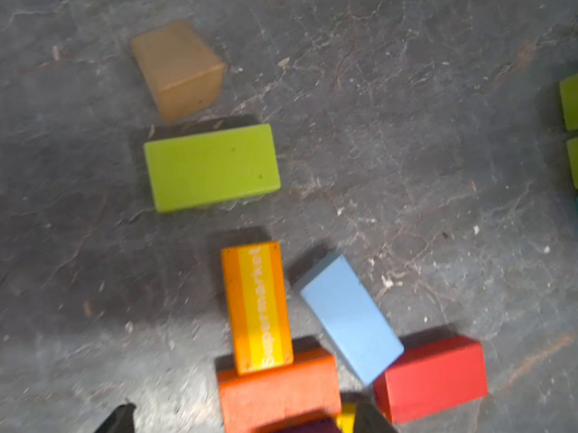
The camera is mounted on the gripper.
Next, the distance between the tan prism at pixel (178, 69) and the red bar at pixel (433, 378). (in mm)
191 mm
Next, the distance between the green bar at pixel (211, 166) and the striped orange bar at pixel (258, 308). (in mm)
67 mm
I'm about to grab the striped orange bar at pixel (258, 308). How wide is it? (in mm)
28 mm
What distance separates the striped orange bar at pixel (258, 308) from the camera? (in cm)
15.8 cm
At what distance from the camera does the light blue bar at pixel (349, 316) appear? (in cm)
16.7 cm
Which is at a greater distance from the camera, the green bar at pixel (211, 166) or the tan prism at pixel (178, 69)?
the green bar
